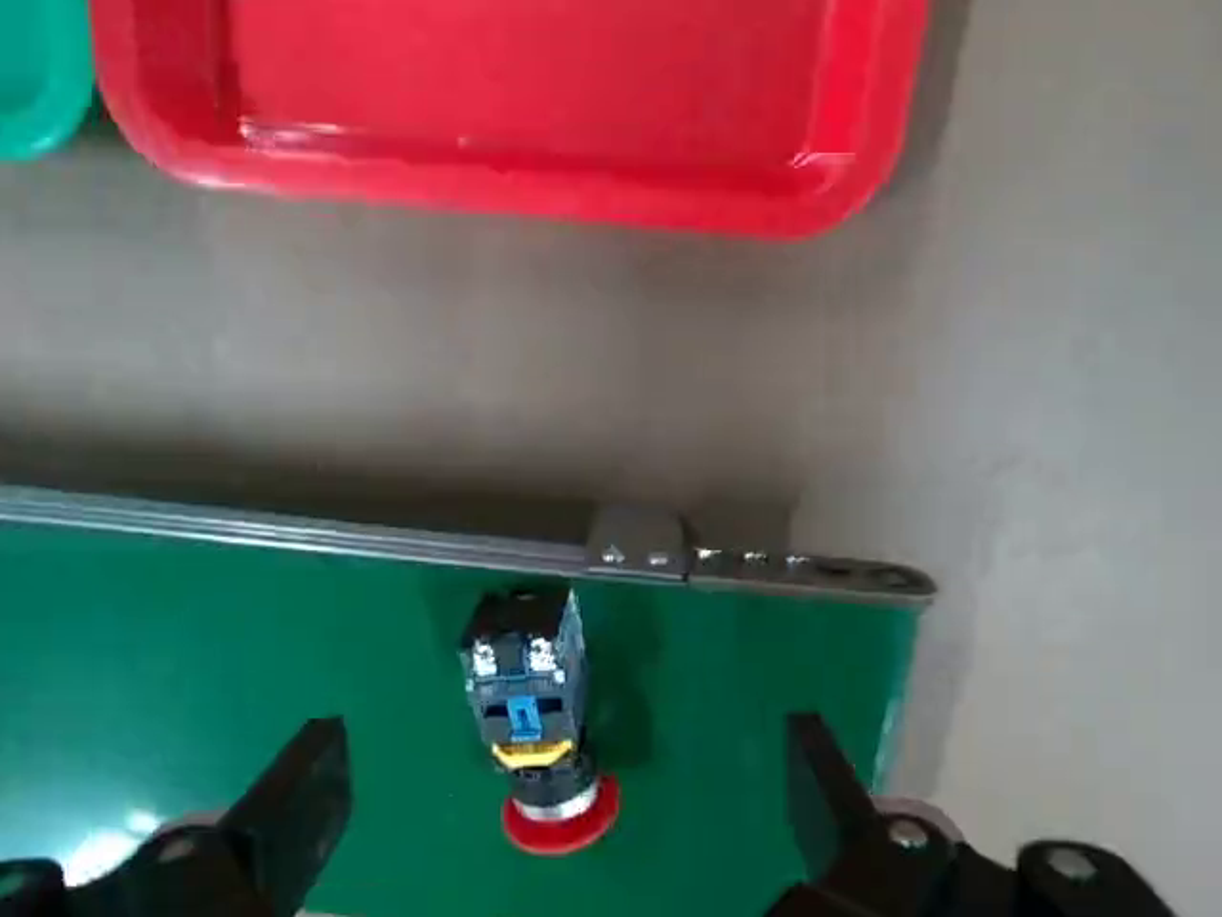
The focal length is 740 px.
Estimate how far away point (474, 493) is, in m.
0.31
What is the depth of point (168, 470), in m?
0.31
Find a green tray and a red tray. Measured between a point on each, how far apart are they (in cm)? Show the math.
Green tray: at (44, 33), depth ≈ 26.4 cm
Red tray: at (722, 115), depth ≈ 26.0 cm
Gap in the image plane ≈ 24.4 cm
Depth gap = 26.4 - 26.0 = 0.4 cm
Straight-line distance = √(gap in the image plane² + depth gap²) = √(24.4² + 0.4²) = 24.4 cm
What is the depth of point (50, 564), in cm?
24.9
